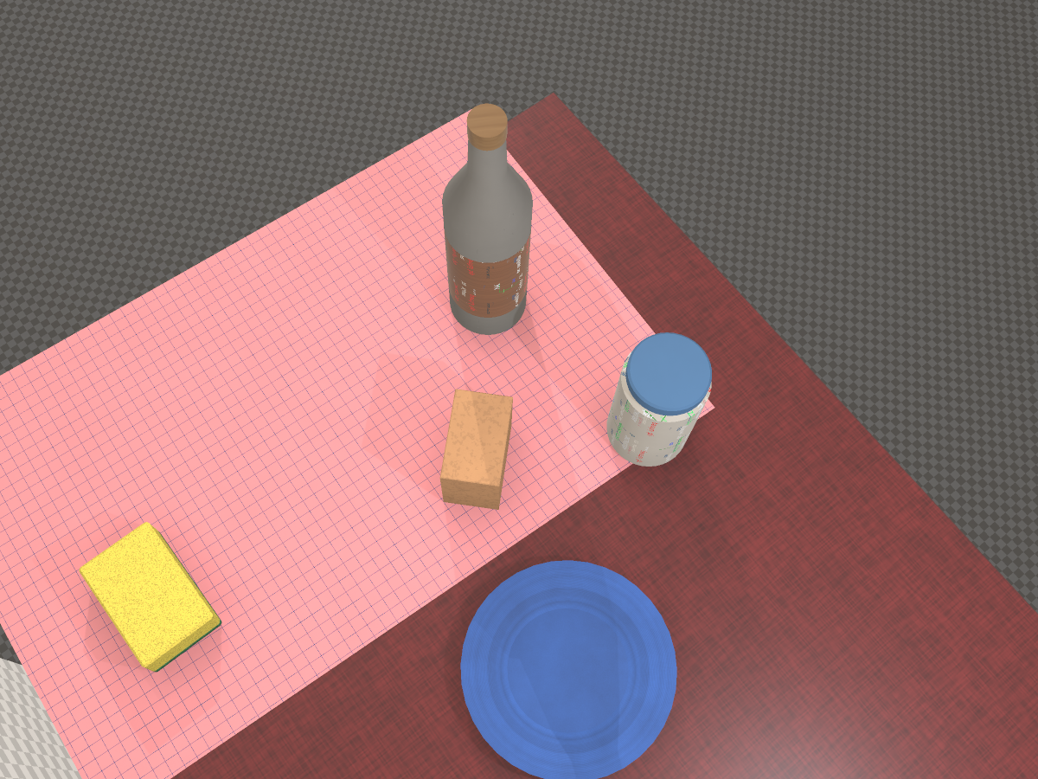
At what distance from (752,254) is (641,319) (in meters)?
0.806

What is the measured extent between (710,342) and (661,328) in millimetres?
50

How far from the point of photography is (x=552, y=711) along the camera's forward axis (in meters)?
0.943

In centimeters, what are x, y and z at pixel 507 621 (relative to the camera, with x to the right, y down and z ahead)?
(-1.0, 20.5, 96.4)

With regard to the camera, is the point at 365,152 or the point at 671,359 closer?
the point at 671,359

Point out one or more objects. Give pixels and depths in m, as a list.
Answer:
- plate (568, 671): 0.956 m
- jar (658, 398): 0.894 m

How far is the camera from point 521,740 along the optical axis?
92.6 centimetres

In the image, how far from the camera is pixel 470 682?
3.077ft

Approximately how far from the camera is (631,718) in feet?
3.071

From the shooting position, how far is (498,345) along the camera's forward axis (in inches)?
42.15

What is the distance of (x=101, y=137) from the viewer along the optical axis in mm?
1882

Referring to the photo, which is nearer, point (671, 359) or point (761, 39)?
point (671, 359)

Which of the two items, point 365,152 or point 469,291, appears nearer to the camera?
point 469,291

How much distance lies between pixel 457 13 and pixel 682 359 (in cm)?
129.8

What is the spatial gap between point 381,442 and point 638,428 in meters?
0.251

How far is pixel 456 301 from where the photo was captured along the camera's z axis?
1.038 m

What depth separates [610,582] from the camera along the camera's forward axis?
973 millimetres

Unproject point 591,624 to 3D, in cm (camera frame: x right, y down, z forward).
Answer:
(6.4, 20.8, 97.1)
